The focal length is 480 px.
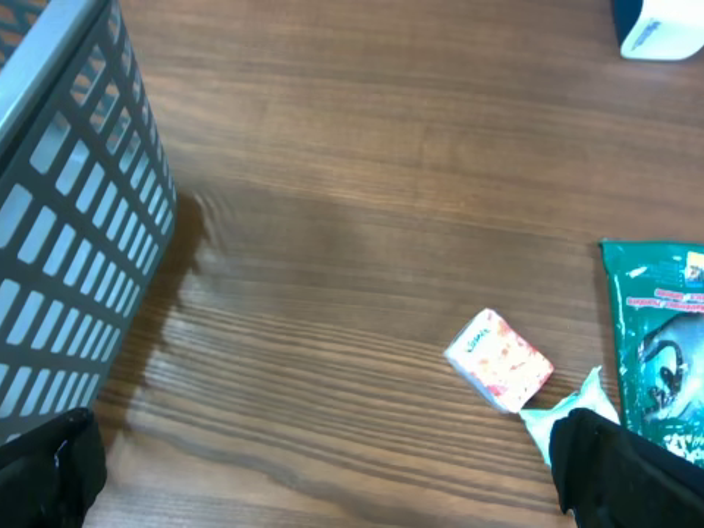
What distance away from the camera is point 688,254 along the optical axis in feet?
1.503

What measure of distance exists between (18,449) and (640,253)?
1.653 ft

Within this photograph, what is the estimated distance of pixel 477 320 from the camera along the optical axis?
0.409 metres

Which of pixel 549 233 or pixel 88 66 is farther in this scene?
pixel 549 233

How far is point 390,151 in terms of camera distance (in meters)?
0.484

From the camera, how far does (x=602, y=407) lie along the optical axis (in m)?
0.387

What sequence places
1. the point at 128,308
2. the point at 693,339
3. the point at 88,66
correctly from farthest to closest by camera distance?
1. the point at 693,339
2. the point at 128,308
3. the point at 88,66

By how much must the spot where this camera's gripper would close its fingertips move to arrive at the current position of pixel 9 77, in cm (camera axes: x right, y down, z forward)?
(-10.8, -9.5, 5.5)

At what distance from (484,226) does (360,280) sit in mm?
134

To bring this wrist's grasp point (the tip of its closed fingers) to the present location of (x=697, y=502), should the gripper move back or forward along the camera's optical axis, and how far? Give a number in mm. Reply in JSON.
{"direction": "back", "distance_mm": 31}

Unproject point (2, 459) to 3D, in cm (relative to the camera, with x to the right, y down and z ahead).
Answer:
(-5.2, 2.9, 6.8)

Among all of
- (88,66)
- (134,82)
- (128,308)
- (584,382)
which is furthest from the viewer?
(584,382)

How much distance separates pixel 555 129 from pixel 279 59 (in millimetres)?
302

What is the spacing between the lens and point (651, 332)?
16.99 inches

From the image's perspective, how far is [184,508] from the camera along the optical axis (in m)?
0.373

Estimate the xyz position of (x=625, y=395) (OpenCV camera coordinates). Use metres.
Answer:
(0.235, 0.113, 0.416)

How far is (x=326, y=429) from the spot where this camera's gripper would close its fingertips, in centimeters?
32.2

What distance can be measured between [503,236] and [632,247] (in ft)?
0.394

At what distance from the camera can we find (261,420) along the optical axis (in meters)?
0.397

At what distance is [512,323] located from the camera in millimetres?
439

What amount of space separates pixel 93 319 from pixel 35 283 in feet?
0.288

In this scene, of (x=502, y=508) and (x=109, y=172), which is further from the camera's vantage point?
(x=502, y=508)

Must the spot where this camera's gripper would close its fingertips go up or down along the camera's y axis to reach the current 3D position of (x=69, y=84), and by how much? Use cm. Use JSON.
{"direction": "up", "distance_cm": 10.2}

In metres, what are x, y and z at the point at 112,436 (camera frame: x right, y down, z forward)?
(-0.199, 0.143, 0.384)

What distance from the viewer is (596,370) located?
0.405 m

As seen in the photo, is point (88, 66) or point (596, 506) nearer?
point (596, 506)

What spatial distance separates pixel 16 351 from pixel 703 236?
0.575 m
